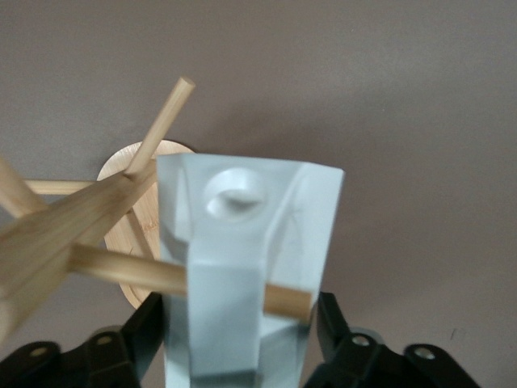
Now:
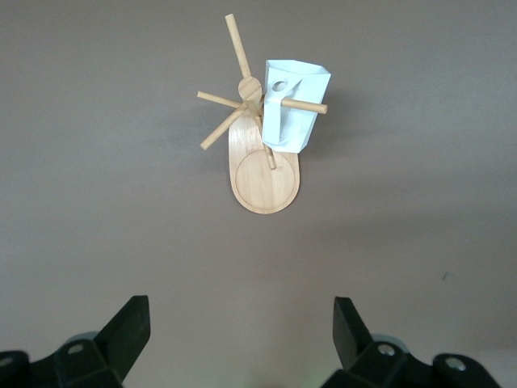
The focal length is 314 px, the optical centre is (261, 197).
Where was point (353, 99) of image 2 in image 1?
[303, 112]
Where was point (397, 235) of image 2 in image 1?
[389, 301]
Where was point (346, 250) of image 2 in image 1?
hidden
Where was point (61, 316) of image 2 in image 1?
out of view
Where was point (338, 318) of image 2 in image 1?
on the gripper
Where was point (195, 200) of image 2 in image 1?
[60, 325]
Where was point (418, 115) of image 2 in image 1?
[402, 125]
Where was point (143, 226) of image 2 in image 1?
out of view
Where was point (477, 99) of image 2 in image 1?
[476, 91]
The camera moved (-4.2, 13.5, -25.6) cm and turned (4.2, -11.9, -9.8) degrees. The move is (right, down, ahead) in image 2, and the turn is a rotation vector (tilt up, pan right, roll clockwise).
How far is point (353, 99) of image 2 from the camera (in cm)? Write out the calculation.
In image 1: (303, 112)
Lens distortion: small
Without the rotation = (303, 112) rotated by (-4.2, 11.9, 9.8) degrees = (384, 147)
Disparity in y = 147 - 99 = 48 px
Pixels from centre = 147 - 197 = -50 px
Depth = (focal length * move down - pixels from centre * move ahead) / disparity = (314 * 13.5 - (-50) * (-25.6)) / 48 = (4239 - 1280) / 48 = 2959 / 48 = 61.6 cm
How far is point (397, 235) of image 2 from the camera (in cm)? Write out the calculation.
In image 1: (389, 301)
Lens distortion: small
Without the rotation = (389, 301) rotated by (-4.2, 11.9, 9.8) degrees = (453, 370)
Disparity in y = 370 - 235 = 135 px
Pixels from centre = 370 - 197 = 173 px
Depth = (focal length * move down - pixels from centre * move ahead) / disparity = (314 * 13.5 - 173 * (-25.6)) / 135 = (4239 - (-4428.8)) / 135 = 8667.8 / 135 = 64.2 cm
